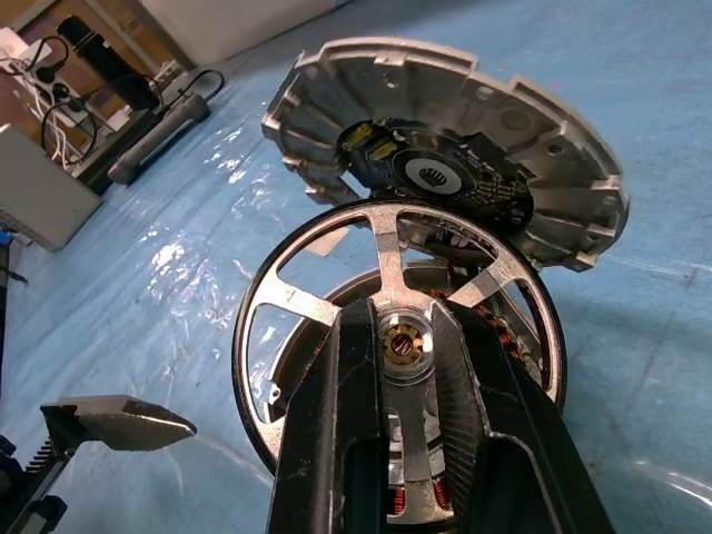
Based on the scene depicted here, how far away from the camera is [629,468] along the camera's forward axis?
0.117 m

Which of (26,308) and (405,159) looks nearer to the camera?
(405,159)

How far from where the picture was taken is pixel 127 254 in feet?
1.606

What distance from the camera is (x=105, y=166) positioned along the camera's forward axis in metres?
0.757

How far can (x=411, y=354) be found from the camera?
0.326ft

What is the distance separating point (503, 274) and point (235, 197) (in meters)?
0.349

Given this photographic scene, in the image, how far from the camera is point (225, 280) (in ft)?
1.037

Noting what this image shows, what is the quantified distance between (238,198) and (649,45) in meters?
0.319

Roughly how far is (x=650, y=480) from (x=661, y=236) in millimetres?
81

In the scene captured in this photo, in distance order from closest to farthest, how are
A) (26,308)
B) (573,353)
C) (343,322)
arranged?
1. (343,322)
2. (573,353)
3. (26,308)

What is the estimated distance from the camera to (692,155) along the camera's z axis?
0.537 ft

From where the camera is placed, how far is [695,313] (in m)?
0.131

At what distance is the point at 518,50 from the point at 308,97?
0.246 m

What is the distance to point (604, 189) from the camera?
0.286ft

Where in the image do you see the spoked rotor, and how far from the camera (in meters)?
(399, 367), 0.099 meters

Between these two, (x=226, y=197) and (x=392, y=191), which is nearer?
(x=392, y=191)

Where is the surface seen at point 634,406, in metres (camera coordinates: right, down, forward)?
(0.080, 0.039, 0.125)

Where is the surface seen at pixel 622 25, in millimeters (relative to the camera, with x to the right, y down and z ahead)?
(148, -135, 239)
